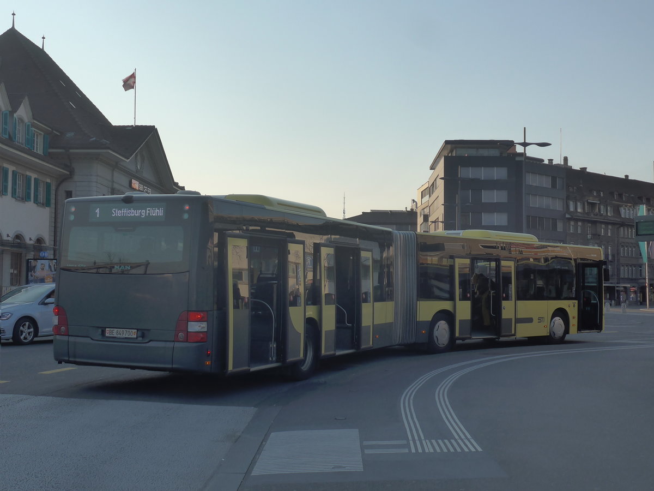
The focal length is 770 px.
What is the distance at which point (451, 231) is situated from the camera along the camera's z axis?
61.6 ft

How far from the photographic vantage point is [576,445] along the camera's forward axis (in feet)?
23.8

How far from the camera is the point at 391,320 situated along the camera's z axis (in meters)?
16.3

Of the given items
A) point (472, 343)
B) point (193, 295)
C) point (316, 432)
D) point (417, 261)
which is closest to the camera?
point (316, 432)

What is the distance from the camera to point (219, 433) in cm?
798

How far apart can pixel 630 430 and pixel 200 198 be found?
6030 mm

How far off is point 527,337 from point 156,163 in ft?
115

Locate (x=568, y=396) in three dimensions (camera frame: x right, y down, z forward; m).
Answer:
(3.35, 2.09, 10.69)

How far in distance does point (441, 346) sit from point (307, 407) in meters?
8.93

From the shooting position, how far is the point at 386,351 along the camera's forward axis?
19.3 metres

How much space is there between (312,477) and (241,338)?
479 centimetres

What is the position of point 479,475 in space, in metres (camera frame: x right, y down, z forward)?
(1.22, 1.83, 6.15)

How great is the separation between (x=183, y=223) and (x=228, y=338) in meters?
1.68

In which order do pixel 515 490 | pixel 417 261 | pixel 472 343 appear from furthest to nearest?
pixel 472 343, pixel 417 261, pixel 515 490

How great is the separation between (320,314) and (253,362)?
2199 millimetres

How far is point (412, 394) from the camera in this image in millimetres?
11008

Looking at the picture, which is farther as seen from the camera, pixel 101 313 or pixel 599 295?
pixel 599 295

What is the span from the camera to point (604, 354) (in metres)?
17.9

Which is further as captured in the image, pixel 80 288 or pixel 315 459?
pixel 80 288

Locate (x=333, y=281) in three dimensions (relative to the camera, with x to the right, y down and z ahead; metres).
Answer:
(0.11, 0.63, 13.63)

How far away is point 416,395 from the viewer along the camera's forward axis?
10.9m

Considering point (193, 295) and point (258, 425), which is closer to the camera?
point (258, 425)

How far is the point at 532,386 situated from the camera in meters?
11.8
